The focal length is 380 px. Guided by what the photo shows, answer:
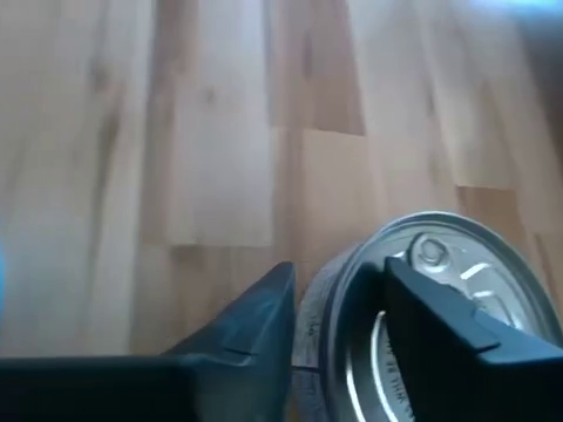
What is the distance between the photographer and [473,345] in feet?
0.19

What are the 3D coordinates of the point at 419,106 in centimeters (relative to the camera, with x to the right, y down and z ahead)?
(5.8, -4.4, 15.7)

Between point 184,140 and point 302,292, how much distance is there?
0.06m

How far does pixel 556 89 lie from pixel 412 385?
192mm

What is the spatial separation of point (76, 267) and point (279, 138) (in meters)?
0.07

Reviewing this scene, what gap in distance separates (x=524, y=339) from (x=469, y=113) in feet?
0.43

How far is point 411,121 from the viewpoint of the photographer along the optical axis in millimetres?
154

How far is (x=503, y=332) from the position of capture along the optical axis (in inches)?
2.48

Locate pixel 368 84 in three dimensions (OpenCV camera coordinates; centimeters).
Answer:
(3.5, -5.1, 15.2)

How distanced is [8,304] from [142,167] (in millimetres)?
48

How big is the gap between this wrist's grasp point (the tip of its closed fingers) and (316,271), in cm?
1.6

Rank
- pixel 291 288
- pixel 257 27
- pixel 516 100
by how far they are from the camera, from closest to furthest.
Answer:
1. pixel 291 288
2. pixel 257 27
3. pixel 516 100

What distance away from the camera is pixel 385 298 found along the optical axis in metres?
0.10

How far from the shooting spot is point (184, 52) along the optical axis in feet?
0.43

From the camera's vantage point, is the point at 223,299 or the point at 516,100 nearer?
the point at 223,299

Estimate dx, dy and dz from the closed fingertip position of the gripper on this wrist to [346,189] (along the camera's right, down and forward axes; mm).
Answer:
(5, -27, 27)

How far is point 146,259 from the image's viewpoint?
0.11 m

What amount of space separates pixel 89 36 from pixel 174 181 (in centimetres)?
5.3

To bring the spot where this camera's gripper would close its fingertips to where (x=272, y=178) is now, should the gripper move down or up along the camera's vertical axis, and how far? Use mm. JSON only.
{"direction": "up", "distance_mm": 30}

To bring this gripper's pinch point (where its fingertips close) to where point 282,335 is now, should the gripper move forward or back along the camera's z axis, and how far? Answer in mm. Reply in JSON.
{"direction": "back", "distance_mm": 29}

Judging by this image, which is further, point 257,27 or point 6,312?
point 257,27

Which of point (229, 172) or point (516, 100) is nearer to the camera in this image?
point (229, 172)

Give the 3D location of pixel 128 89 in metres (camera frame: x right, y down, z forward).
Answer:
(-0.047, -0.038, 0.121)

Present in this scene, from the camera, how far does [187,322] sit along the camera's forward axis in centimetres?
10.7

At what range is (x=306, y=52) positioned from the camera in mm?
147

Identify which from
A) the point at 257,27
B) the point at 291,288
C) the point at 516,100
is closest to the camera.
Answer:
the point at 291,288

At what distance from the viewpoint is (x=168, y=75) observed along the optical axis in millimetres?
126
